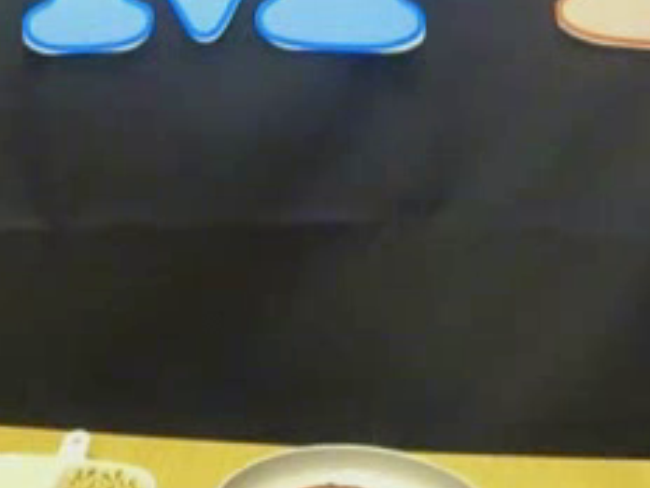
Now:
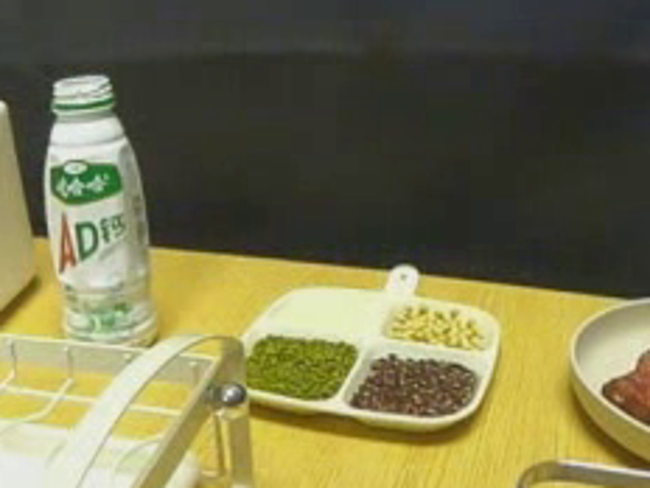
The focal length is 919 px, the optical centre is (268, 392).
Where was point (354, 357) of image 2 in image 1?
out of view
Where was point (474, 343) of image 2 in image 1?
out of view
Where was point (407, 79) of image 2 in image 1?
[80, 249]
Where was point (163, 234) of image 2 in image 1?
out of view
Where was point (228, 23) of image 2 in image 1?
out of view
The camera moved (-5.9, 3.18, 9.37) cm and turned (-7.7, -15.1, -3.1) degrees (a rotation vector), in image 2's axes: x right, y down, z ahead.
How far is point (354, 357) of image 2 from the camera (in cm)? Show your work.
Same point in image 1: out of view, so can't triangulate
Depth ≈ 56.7 cm
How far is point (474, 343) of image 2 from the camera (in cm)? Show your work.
Same point in image 1: out of view, so can't triangulate
Depth ≈ 57.9 cm
